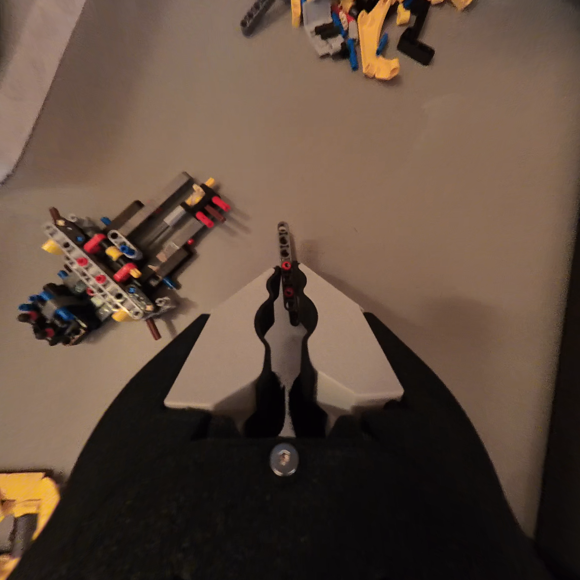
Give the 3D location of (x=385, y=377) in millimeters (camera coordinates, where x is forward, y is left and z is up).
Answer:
(71, -28, -25)

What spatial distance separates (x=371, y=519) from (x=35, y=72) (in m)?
0.340

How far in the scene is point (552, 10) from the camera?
20.9 centimetres

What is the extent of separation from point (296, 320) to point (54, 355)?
0.584ft

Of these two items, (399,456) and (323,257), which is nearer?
(399,456)

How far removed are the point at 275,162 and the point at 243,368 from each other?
175 millimetres

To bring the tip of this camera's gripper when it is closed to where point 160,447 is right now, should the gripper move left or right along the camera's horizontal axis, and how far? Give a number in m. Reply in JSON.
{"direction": "left", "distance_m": 0.029}

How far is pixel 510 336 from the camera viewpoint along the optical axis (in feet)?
0.575

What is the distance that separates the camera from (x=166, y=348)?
8.0 cm

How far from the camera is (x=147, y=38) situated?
0.211 meters

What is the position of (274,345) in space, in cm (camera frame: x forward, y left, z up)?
(17.7, 1.2, -4.0)

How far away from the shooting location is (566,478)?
15.2cm

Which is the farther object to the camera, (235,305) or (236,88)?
(236,88)

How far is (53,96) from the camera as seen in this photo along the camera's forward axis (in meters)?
0.204

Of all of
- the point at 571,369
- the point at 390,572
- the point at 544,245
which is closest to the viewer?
the point at 390,572

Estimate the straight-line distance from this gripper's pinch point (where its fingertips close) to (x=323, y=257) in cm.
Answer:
4.2

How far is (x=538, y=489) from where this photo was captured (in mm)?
162

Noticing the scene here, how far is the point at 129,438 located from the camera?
2.22 inches

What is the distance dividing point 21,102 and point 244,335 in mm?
273

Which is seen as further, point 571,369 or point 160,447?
point 571,369

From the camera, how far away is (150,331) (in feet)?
0.542

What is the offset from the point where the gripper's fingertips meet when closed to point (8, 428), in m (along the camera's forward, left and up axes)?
(0.017, 0.197, -0.111)

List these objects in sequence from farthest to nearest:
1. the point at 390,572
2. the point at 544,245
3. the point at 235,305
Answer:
the point at 544,245 > the point at 235,305 > the point at 390,572

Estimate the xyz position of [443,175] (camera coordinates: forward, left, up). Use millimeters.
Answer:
(192, -121, 90)

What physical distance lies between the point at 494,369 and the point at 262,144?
243 mm

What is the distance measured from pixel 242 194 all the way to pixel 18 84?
189mm

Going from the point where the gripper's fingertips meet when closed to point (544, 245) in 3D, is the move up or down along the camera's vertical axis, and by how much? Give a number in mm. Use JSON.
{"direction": "up", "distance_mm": 19}
